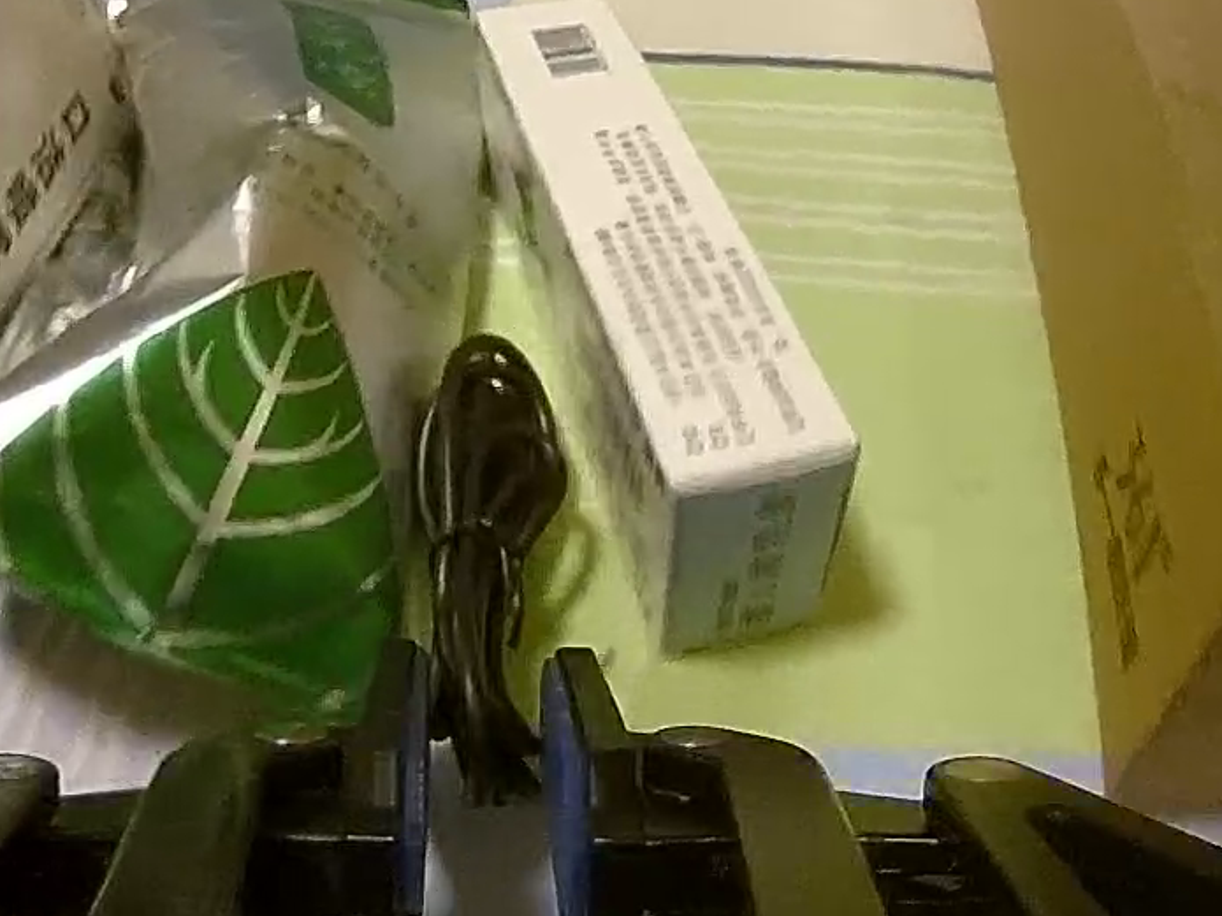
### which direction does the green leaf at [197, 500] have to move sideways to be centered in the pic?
Right

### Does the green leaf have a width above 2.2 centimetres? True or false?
True

